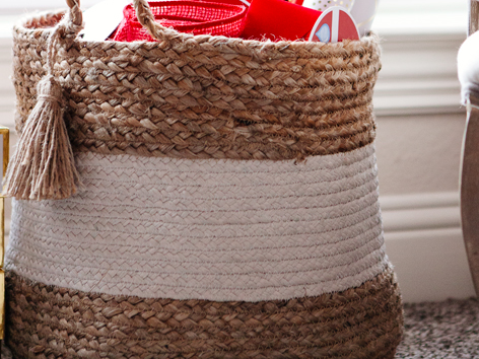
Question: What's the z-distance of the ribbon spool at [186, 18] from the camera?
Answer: 128.2 centimetres

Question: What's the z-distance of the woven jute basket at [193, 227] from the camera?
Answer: 119.1 centimetres

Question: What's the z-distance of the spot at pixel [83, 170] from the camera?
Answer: 120.9 centimetres

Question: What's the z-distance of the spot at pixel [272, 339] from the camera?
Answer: 119.9 centimetres

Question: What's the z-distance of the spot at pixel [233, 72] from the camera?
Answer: 118.5 centimetres

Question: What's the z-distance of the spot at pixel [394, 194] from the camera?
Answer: 158.9 centimetres

